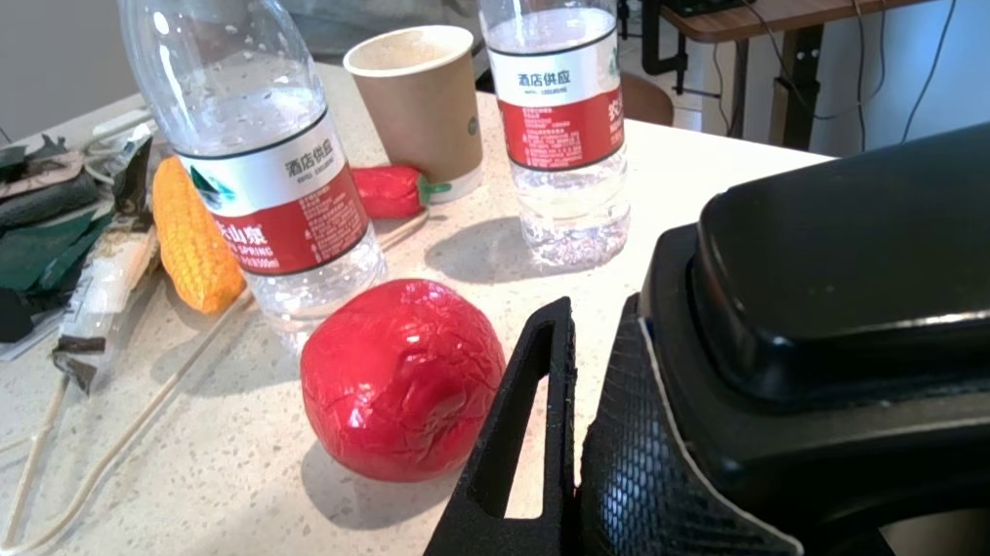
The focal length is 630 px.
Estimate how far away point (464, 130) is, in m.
0.410
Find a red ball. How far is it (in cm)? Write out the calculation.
Pixel: (401, 363)
Opposite edges: (354, 470), (440, 284)
Span in pixels = sqrt((440 - 354)^2 + (470 - 284)^2) = 205 px
Actual span: about 7.9 cm
Distance from the camera = focal length * actual span / span in pixels = 630 * 7.9 / 205 = 24.3 cm
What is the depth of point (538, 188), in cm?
33.5
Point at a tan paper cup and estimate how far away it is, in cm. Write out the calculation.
Pixel: (409, 65)
Opposite edges: (372, 118), (476, 111)
Span in pixels = sqrt((476 - 372)^2 + (118 - 111)^2) = 104 px
Actual span: about 6.5 cm
Distance from the camera = focal length * actual span / span in pixels = 630 * 6.5 / 104 = 39.4 cm
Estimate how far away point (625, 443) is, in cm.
7.3
